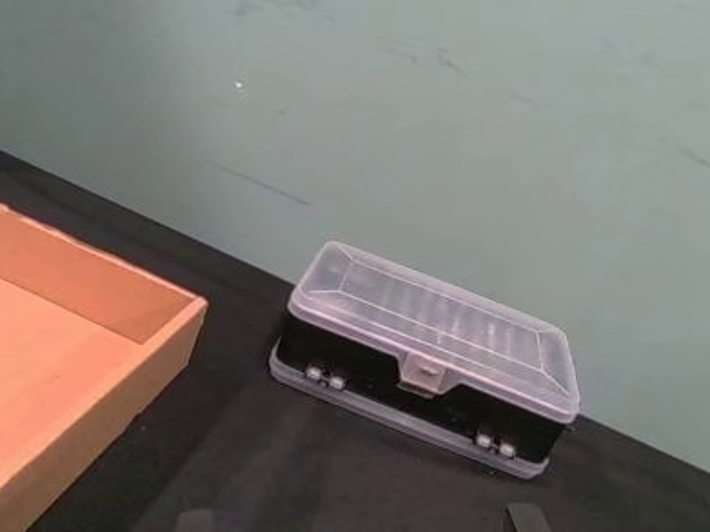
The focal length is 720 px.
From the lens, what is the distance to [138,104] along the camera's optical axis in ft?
2.515

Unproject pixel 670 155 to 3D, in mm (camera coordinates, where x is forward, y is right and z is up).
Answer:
(641, 273, 96)

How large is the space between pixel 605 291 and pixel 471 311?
330 millimetres

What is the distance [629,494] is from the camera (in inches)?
15.68

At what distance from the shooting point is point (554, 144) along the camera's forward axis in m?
0.665

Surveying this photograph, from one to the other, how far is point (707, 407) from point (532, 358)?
41.0 centimetres

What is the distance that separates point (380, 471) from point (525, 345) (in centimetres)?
11.5

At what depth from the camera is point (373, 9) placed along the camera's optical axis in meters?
0.669

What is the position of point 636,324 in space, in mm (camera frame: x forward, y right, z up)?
(701, 268, -56)

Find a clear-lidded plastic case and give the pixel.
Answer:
(429,354)

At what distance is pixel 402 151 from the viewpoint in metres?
0.707

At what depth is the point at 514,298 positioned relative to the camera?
28.65 inches

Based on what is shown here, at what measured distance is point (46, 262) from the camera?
0.358 m

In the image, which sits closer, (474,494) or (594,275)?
(474,494)

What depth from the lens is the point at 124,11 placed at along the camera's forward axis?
2.414 ft

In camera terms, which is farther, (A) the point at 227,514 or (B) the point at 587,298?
(B) the point at 587,298

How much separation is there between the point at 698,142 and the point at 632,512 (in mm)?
371

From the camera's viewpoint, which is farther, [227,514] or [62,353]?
[62,353]
